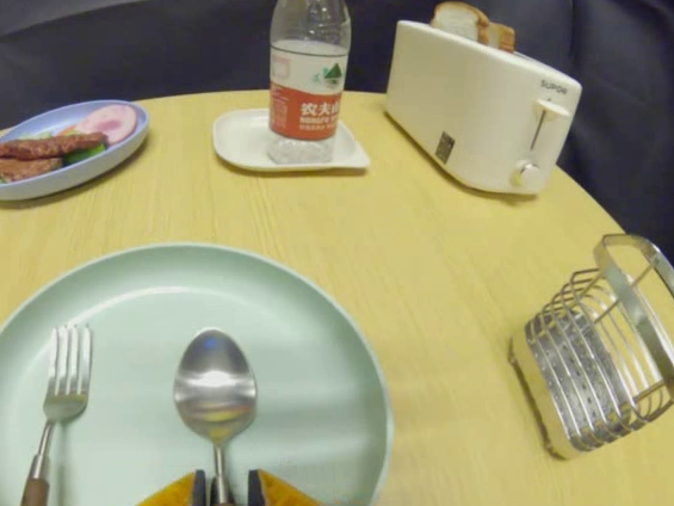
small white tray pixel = (245, 142)
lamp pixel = Can't see any lamp
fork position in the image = (63, 381)
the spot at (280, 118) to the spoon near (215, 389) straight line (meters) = 0.258
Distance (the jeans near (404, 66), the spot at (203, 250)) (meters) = Not in view
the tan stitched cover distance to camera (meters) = Tan stitched cover not visible
